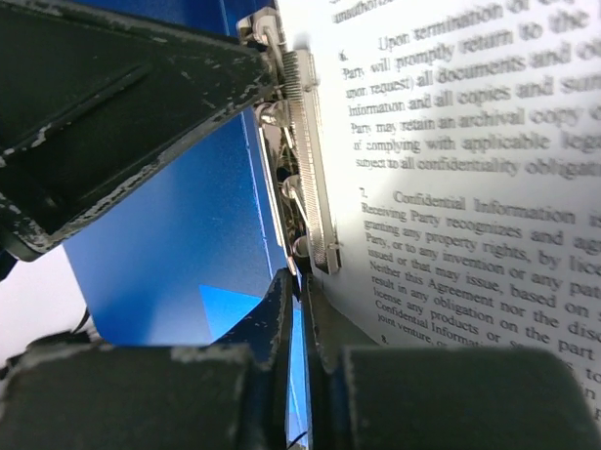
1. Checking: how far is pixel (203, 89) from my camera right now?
Depth: 4.1in.
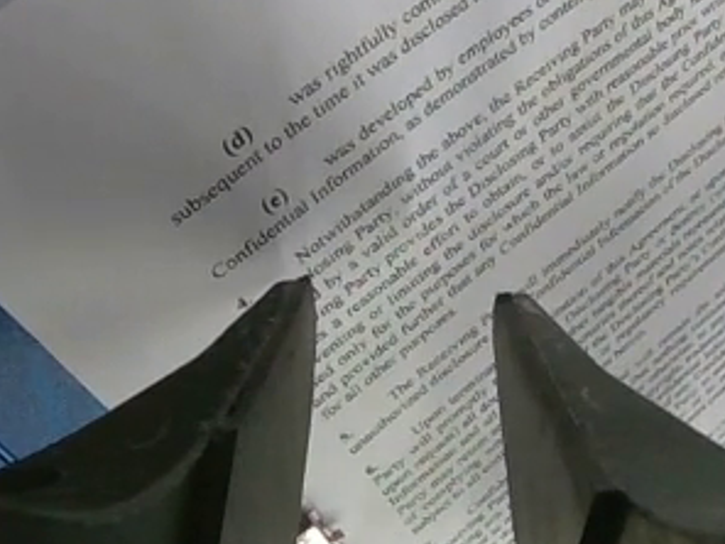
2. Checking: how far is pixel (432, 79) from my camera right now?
Depth: 6.2in.
